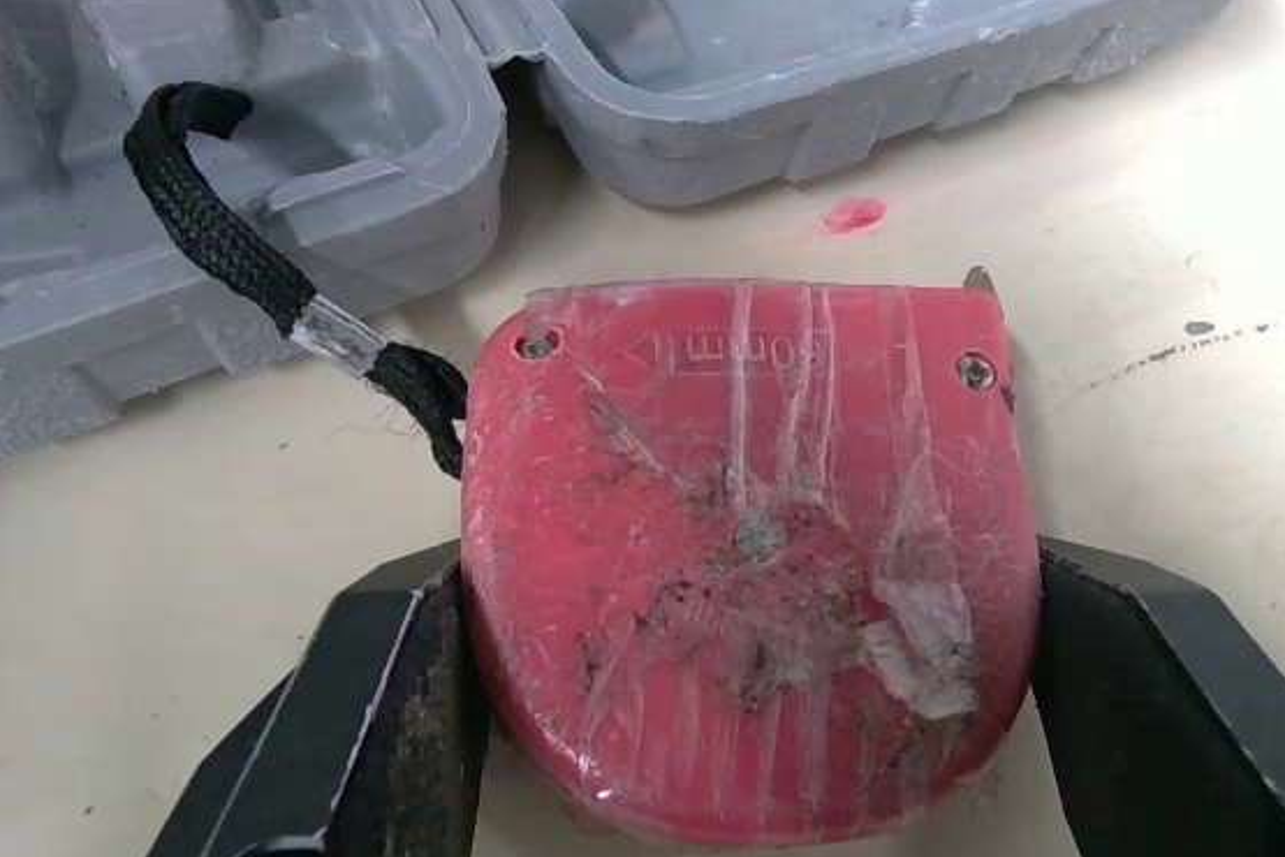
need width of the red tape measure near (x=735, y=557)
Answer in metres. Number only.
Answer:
0.056
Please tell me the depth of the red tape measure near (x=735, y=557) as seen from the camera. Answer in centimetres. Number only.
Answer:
8.5
